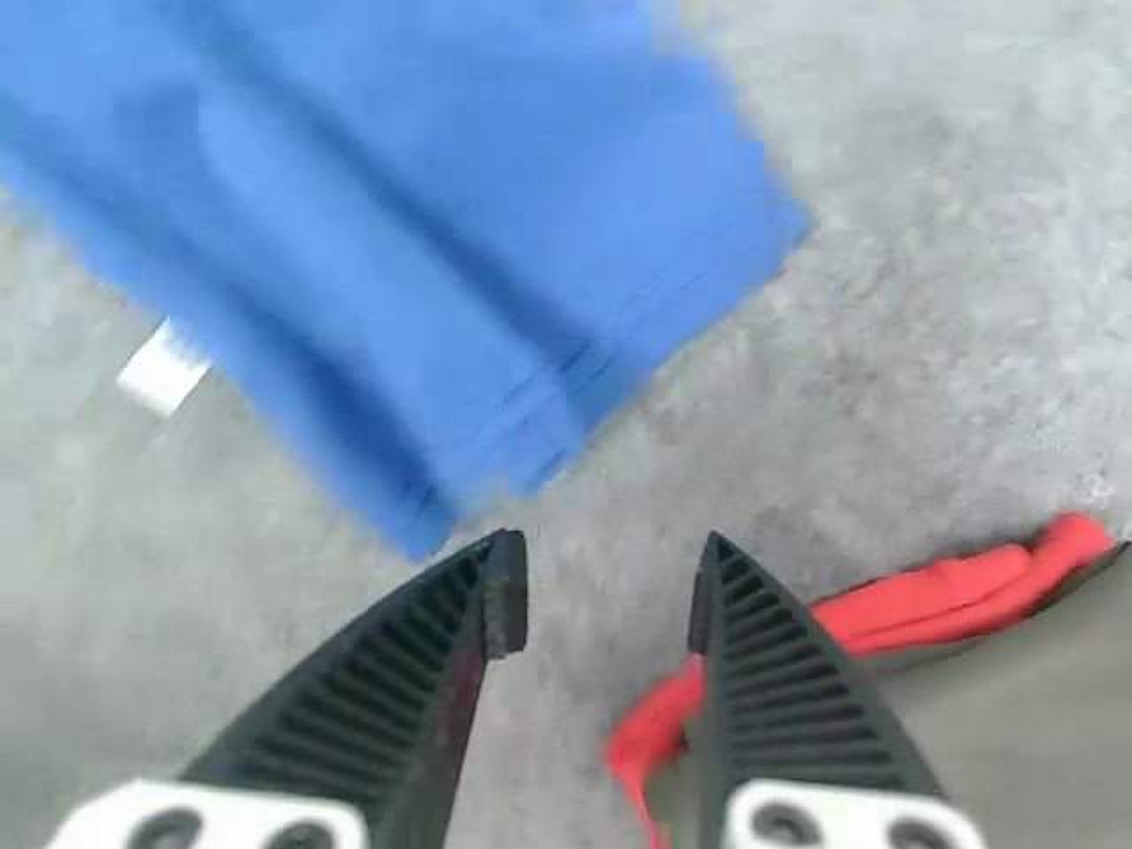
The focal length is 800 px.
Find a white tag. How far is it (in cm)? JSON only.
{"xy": [165, 367], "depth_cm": 19.6}
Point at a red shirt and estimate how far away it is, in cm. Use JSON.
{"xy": [885, 619], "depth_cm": 24.8}
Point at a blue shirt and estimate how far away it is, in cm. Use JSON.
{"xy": [391, 232], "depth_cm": 19.8}
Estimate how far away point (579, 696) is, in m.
0.248
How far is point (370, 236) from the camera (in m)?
0.198
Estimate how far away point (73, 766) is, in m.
0.210
